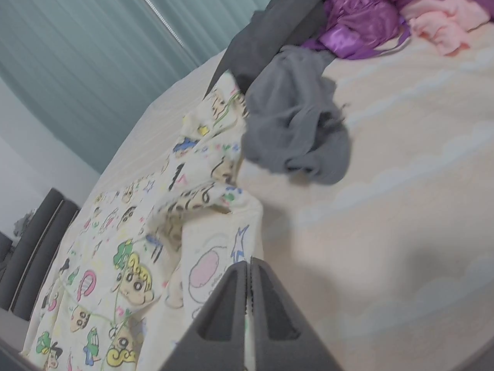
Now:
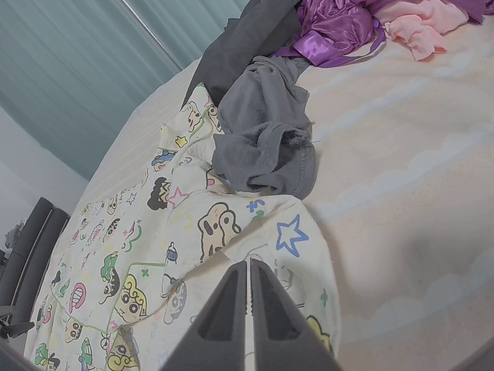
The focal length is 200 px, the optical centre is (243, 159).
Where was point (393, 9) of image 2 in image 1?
[419, 5]
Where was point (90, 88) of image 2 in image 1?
[107, 81]
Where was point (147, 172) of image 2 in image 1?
[168, 159]
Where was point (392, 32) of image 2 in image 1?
[418, 28]
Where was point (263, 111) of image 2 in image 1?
[293, 97]
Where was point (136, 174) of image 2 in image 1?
[154, 162]
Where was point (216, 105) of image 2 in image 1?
[243, 92]
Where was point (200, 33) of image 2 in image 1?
[218, 31]
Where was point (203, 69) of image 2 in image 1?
[230, 57]
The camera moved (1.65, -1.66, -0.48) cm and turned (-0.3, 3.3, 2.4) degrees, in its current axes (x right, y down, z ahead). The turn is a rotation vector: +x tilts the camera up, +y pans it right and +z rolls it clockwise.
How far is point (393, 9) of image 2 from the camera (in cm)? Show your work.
In image 1: (419, 5)
Lens distortion: too large to triangulate
Estimated depth ≈ 17.8 cm
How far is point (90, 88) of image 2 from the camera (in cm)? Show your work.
In image 1: (107, 81)
Lens distortion: too large to triangulate
Estimated depth ≈ 133.0 cm
